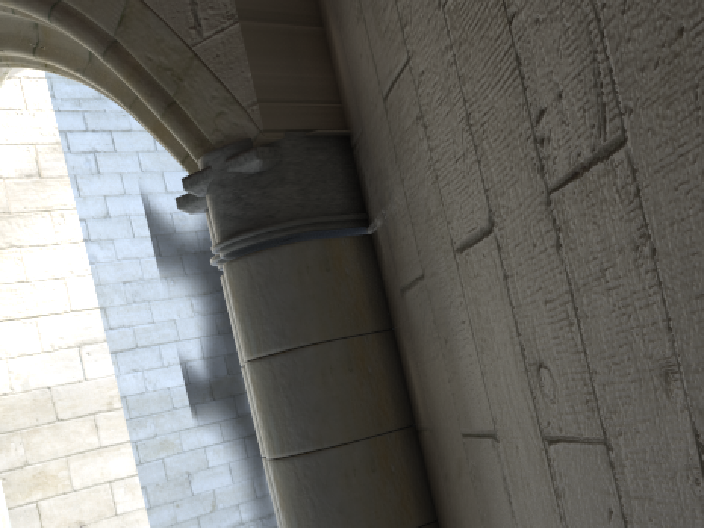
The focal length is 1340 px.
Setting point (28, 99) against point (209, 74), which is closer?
point (209, 74)

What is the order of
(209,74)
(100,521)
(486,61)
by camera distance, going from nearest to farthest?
1. (486,61)
2. (209,74)
3. (100,521)

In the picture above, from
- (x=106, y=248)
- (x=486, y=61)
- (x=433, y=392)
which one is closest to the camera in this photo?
(x=486, y=61)

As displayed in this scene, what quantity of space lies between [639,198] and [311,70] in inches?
71.5

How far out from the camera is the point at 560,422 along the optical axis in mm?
1920

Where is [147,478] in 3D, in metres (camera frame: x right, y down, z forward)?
(-1.21, 1.27, 7.83)

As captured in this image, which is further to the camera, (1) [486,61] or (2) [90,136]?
(2) [90,136]

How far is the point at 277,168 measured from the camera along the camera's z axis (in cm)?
303

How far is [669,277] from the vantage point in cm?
141

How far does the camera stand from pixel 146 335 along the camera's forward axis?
26.6 ft

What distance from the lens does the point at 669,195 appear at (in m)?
1.37

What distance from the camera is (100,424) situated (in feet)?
16.9

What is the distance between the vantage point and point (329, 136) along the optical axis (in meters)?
3.17

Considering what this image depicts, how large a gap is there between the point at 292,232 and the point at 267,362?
0.30 meters

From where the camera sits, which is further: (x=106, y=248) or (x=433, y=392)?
(x=106, y=248)

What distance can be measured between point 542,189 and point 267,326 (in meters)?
1.31

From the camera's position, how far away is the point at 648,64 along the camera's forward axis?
1.36 meters

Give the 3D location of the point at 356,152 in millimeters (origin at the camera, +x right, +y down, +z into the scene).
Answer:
(8, -256, 3170)

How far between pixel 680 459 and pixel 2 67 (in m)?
2.88

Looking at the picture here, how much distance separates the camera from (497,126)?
6.35 feet

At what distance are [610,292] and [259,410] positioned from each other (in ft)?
5.11

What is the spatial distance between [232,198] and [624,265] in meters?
1.61

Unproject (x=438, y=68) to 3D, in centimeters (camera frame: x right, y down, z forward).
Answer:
(13, -31, 221)
